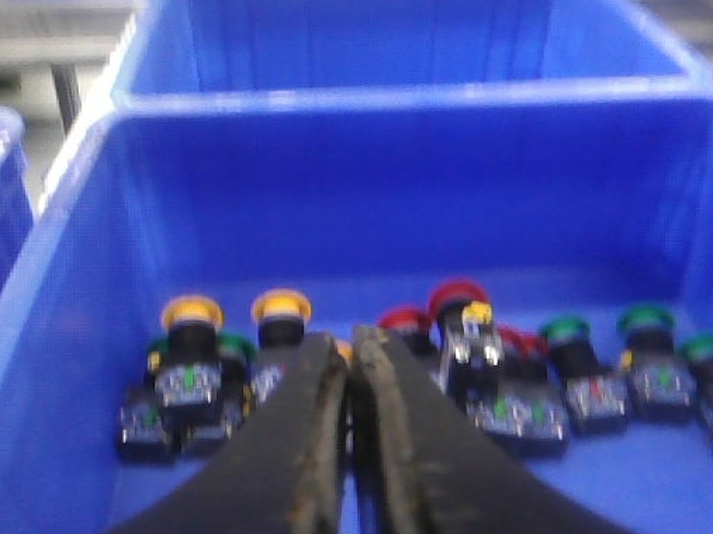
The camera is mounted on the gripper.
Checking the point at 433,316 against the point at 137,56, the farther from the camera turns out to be the point at 137,56.
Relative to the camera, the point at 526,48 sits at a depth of 766 mm.
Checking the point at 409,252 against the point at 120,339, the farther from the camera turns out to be the point at 409,252.
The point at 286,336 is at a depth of 426 mm.
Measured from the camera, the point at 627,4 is 613 mm away.
